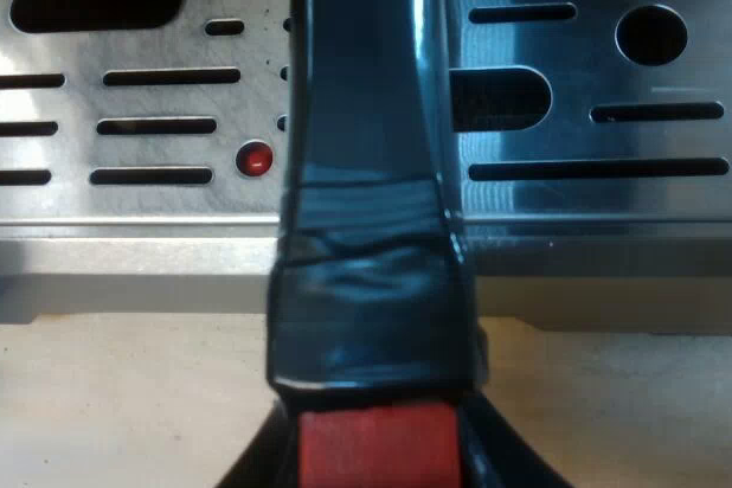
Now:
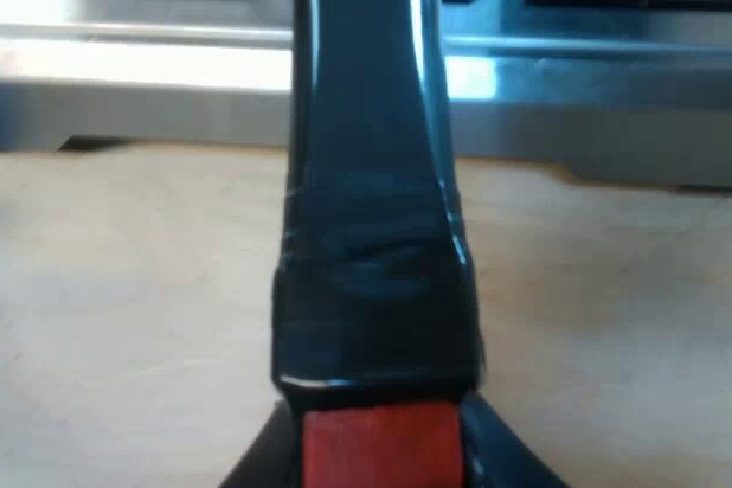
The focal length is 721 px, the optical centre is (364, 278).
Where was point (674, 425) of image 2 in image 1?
out of view
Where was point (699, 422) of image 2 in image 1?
out of view
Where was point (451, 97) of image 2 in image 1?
hidden
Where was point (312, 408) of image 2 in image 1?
on the gripper
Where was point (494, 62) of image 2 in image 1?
hidden
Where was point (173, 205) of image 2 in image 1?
[149, 363]
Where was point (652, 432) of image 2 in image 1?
out of view
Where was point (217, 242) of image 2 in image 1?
[192, 399]
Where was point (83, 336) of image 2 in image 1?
out of view
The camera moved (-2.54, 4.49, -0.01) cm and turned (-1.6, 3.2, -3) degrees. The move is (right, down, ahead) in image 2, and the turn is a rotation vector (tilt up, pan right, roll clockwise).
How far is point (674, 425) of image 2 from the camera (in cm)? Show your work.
Same point in image 1: out of view, so can't triangulate
Depth by eye ≈ 23.1 cm
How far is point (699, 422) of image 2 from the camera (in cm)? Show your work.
Same point in image 1: out of view, so can't triangulate
Depth by eye ≈ 23.1 cm
